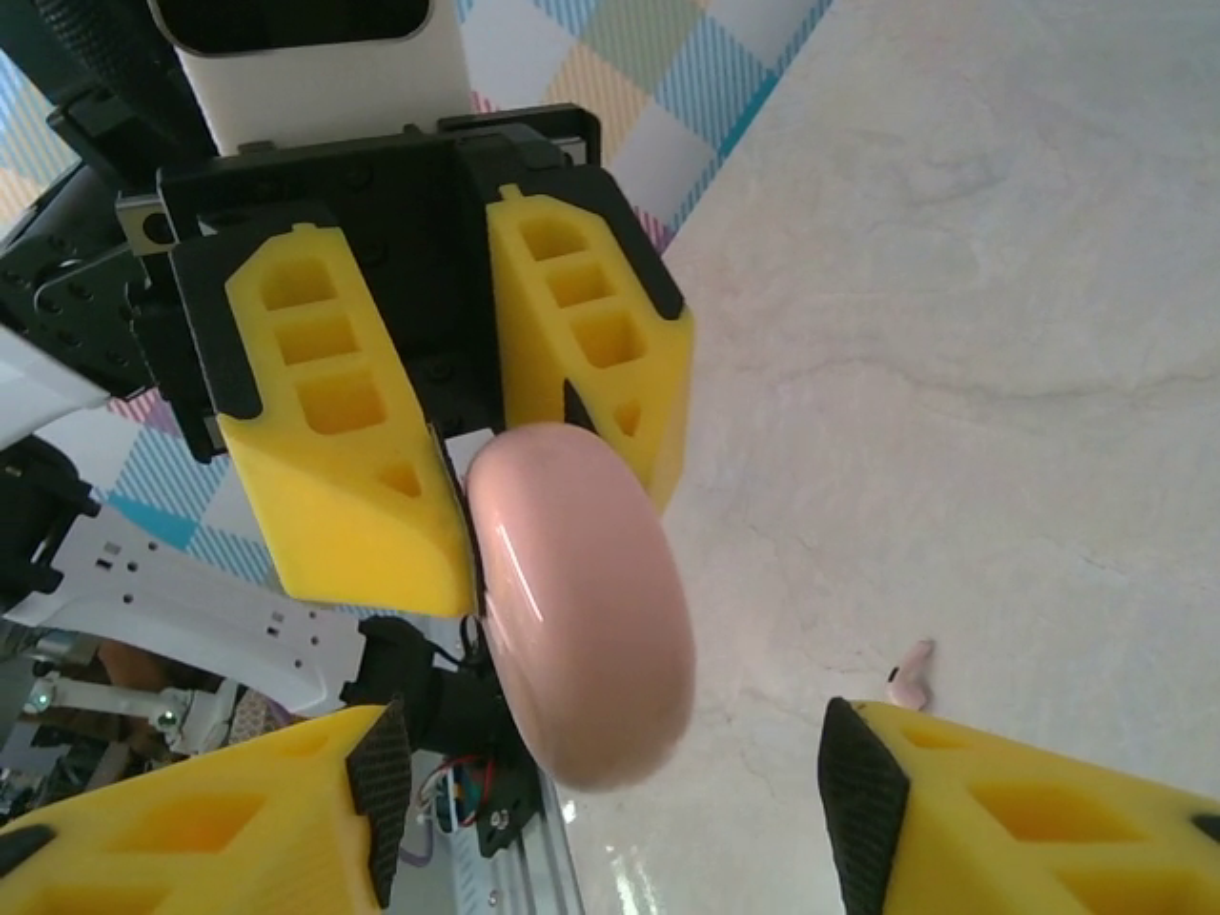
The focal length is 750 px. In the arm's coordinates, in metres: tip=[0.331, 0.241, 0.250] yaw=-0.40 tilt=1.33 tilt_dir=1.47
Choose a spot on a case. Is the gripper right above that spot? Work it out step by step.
Case: pixel (582, 601)
Where the gripper would land: (613, 742)
Gap right in the picture ≈ 0.014 m (as if seen from straight overhead; perspective puts the point's pixel left of the landing spot)
Gap up in the picture ≈ 0.008 m
Picture right, in the arm's axes = (cos(yaw), sin(yaw)) = (cos(-0.40), sin(-0.40)) = (0.921, -0.389)
Picture up, in the arm's axes = (-sin(yaw), cos(yaw)) = (0.389, 0.921)
Move = gap right × picture right + gap up × picture up = 0.014 × (0.921, -0.389) + 0.008 × (0.389, 0.921) = (0.016, 0.002) m
Target = tip + move = (0.331, 0.241) + (0.016, 0.002) = (0.347, 0.243) m
Length of the move = √(0.016² + 0.002²) = 0.016 m
Lined up (within 0.02 m)? 0.016 < 0.02, so yes
